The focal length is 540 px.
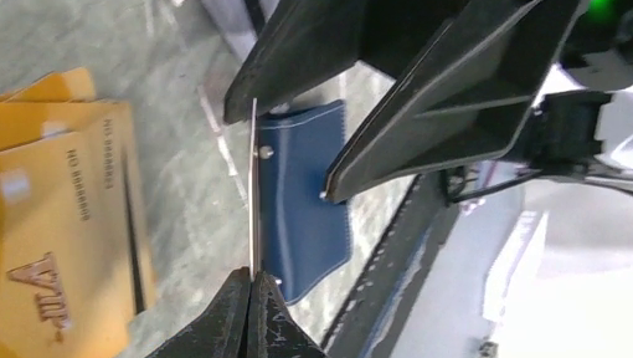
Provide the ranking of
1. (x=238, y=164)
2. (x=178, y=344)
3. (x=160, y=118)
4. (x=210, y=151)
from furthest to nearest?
1. (x=238, y=164)
2. (x=210, y=151)
3. (x=160, y=118)
4. (x=178, y=344)

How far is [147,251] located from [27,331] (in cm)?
6.0

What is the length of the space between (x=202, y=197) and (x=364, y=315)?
0.238 meters

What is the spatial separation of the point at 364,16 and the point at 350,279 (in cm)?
23.2

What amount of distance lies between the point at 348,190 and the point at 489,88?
6.3 centimetres

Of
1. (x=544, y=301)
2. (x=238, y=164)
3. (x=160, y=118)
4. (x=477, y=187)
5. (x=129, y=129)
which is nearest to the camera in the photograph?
(x=129, y=129)

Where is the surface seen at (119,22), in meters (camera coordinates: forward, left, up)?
(0.198, 0.073, 0.058)

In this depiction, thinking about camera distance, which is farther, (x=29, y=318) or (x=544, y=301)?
(x=544, y=301)

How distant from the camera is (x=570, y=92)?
22.06 inches

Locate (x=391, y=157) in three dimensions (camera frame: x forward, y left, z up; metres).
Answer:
(0.180, -0.024, 0.007)

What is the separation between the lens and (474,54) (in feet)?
0.545

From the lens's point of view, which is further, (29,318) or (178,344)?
(29,318)

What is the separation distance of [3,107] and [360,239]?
0.297m

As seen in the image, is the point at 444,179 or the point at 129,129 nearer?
the point at 129,129

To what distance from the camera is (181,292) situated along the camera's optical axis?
0.245 meters

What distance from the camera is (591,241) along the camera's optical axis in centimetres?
127.7

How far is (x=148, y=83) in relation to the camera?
0.699 ft

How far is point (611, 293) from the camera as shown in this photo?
135.8 centimetres

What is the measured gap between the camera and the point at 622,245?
124.4 cm

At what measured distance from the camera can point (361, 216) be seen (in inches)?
16.14

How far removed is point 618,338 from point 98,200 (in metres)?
1.606

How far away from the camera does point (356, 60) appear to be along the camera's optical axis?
24.0 centimetres

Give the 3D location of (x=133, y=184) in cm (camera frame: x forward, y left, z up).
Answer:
(20.2, 7.1, -0.2)
